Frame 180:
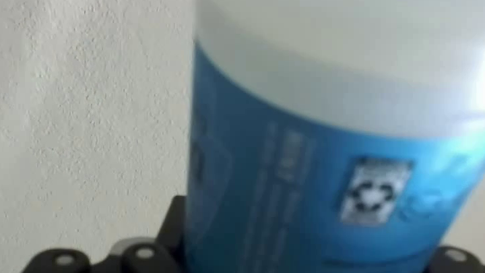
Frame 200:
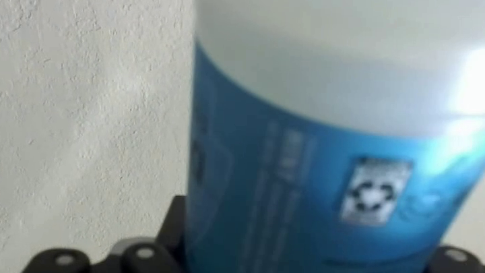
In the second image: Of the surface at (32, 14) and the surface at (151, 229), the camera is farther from the surface at (151, 229).
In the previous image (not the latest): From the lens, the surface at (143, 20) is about 443 mm away.
